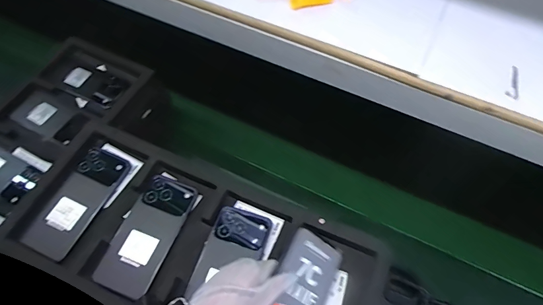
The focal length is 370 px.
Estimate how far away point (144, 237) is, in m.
0.491
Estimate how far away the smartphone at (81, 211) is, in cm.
51.5
